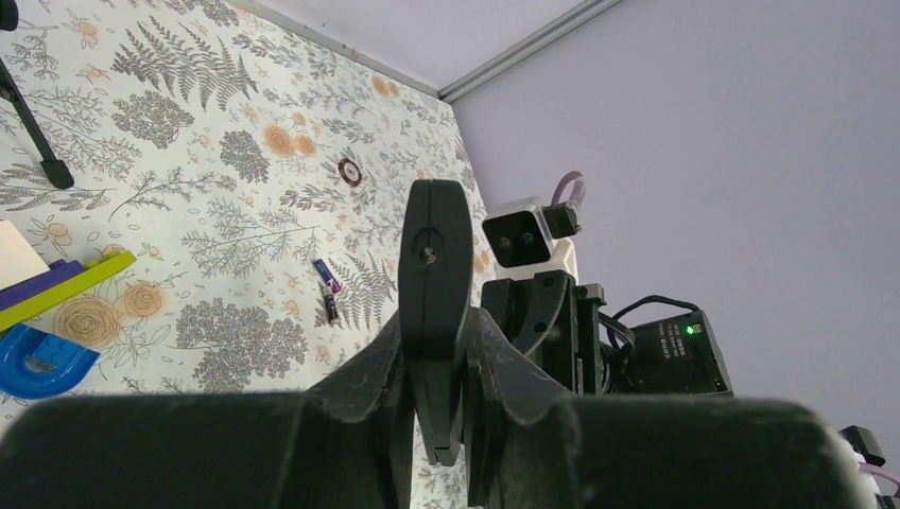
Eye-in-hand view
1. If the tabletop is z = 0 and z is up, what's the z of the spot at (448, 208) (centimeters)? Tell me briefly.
Its height is 34 centimetres.
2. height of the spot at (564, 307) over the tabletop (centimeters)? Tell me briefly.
It's 30 centimetres up.
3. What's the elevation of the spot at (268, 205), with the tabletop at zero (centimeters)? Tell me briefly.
Its height is 0 centimetres.
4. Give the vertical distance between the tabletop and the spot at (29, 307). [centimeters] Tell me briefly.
Its height is 3 centimetres.
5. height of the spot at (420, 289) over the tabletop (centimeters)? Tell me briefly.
It's 34 centimetres up.
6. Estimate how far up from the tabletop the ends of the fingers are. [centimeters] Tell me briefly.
The tips are 30 centimetres up.
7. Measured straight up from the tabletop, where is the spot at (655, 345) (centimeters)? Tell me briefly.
It's 32 centimetres up.
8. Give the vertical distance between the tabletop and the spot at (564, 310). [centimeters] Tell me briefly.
Its height is 29 centimetres.
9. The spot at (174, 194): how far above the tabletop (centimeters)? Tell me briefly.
Its height is 0 centimetres.
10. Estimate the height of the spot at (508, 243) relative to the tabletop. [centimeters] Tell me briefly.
It's 26 centimetres up.
